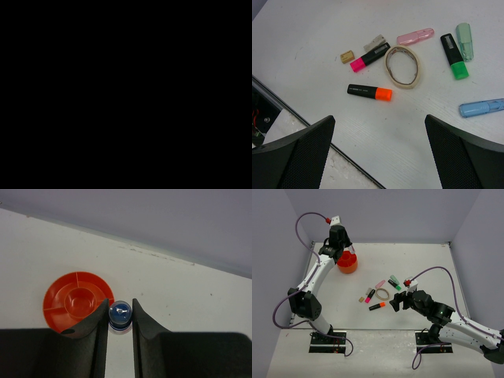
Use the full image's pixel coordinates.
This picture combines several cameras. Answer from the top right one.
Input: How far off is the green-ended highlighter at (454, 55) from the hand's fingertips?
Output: Around 0.247 m
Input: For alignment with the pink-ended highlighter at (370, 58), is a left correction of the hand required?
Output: Yep
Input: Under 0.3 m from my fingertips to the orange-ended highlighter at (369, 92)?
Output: Yep
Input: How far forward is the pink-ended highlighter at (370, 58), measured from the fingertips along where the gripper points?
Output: Around 0.222 m
